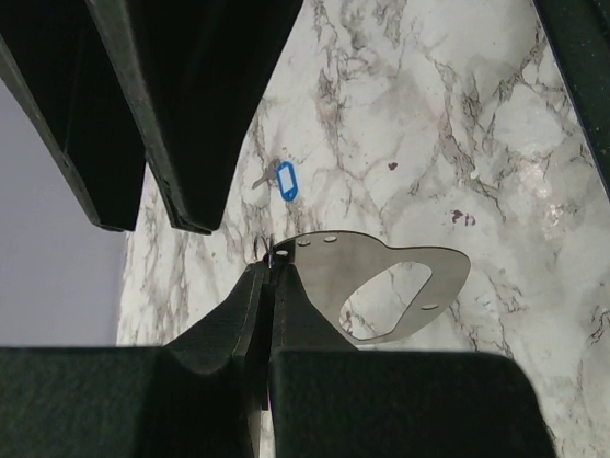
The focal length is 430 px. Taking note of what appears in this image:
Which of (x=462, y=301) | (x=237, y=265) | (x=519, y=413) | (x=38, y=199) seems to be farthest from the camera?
(x=38, y=199)

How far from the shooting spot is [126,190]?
0.483 ft

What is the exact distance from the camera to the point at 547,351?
266 millimetres

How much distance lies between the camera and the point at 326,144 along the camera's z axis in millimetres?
447

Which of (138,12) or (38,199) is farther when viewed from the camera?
(38,199)

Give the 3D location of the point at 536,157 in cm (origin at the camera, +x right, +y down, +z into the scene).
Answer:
(15.8, -4.9, 29.5)

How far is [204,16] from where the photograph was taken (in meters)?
0.112

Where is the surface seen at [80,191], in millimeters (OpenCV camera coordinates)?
(-72, -12, 134)

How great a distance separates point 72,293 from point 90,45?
66.5 cm

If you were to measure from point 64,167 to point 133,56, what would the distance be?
0.177 feet

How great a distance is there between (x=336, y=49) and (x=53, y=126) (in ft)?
1.301

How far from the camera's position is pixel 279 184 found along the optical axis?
48.4cm

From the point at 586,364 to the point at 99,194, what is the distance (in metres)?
0.271

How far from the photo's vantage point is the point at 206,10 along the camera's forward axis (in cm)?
11.2

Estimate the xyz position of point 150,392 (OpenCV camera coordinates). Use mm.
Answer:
(-14, 14, 38)

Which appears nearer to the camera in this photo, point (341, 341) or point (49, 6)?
point (341, 341)

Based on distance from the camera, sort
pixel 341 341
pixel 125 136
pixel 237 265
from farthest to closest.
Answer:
pixel 237 265 > pixel 125 136 > pixel 341 341

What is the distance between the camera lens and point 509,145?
310mm

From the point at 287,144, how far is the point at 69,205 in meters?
0.465

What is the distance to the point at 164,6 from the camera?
103 millimetres

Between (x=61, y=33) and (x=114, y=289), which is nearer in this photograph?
(x=61, y=33)

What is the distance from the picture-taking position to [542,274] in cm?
27.7

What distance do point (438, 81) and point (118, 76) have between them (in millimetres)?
319
